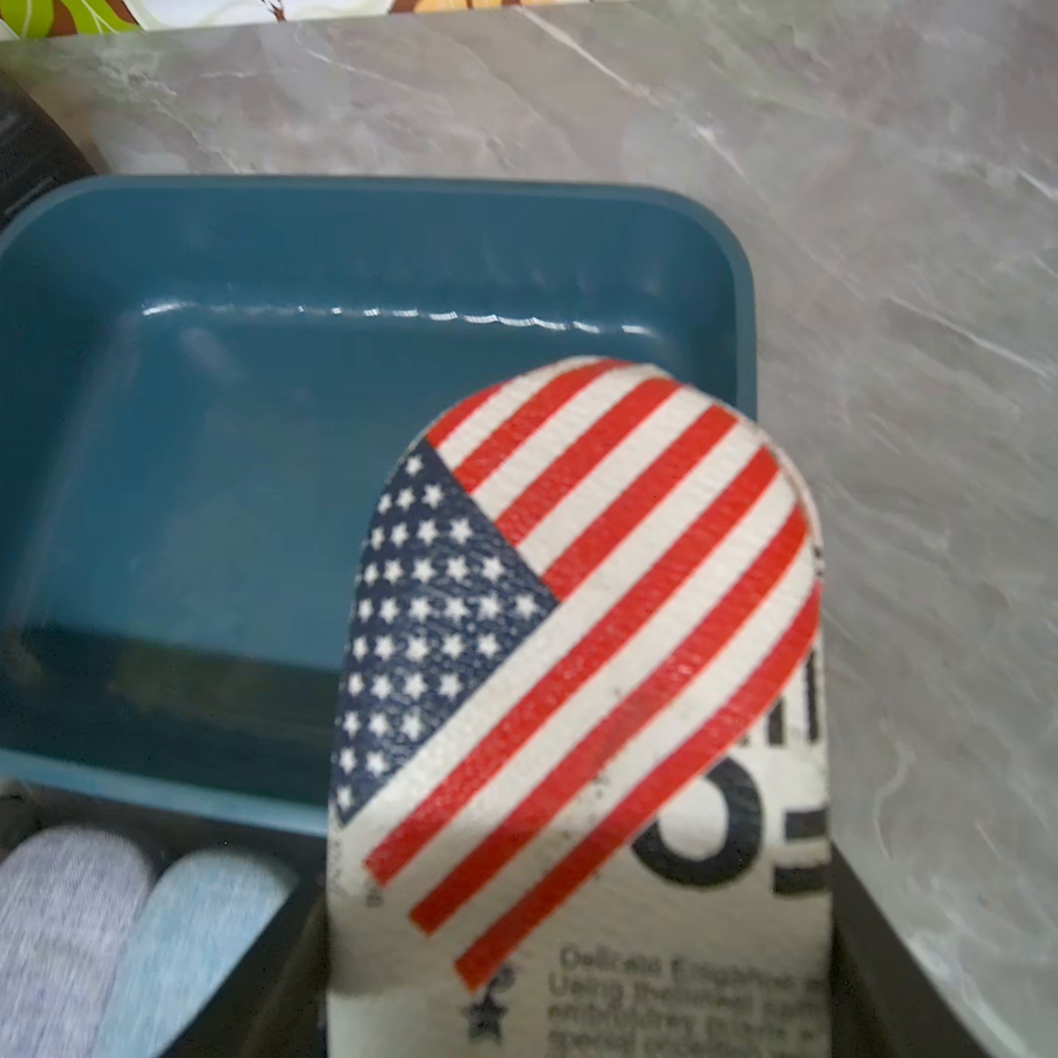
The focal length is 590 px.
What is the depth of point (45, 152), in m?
0.343
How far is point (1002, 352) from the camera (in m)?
0.293
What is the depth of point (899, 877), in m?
0.231
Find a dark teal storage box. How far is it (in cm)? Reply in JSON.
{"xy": [242, 457], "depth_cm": 31.0}
